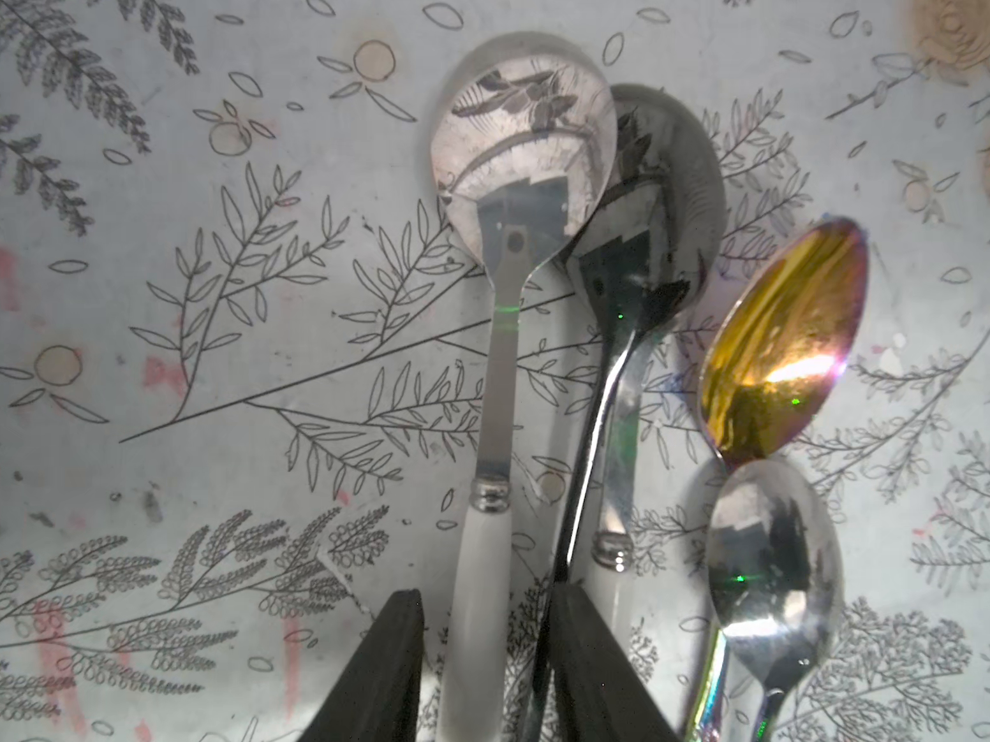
Input: Aligning with the silver spoon at [641, 257]. Lateral correction? Vertical correction?
Output: Right 32 mm, then up 66 mm
Input: tcp to the silver spoon at [641, 257] along the approach axis, how far
Output: ~24 mm
